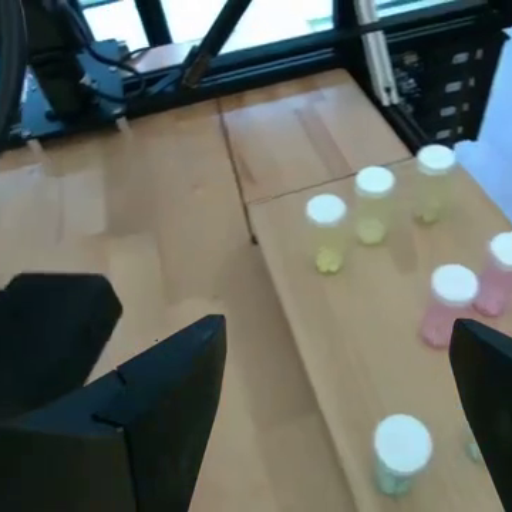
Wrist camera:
- Going left to right through the image, is the small bottle at x=511, y=248 the first of the white cap at x=403, y=443 and the small bottle at x=511, y=248 you would count?
(1) no
(2) yes
- (1) no
- Suppose the white cap at x=403, y=443 gets nudged to the right in the picture; would it end up more centred?
(1) no
(2) yes
- (1) no
- If this photo were flipped left to right, would the pink bottle at x=454, y=279 appear to the right or left of the white-capped bottle at x=327, y=211?
(1) left
(2) right
- (1) left
- Someone sharing the camera's viewpoint is told to glance toward the pink bottle at x=454, y=279. With 12 o'clock straight ahead, should they glance nearer 9 o'clock or 3 o'clock?
(1) 9 o'clock
(2) 3 o'clock
- (2) 3 o'clock
- If the camera were centred on the white-capped bottle at x=327, y=211 and should pan to centre the small bottle at x=511, y=248, which pan direction would be an error, right or left?
(1) left
(2) right
- (1) left
- If a robot cleared objects in order of distance from the camera, nearest first, would the white-capped bottle at x=327, y=211 be cleared before the white cap at x=403, y=443?
(1) yes
(2) no
- (2) no
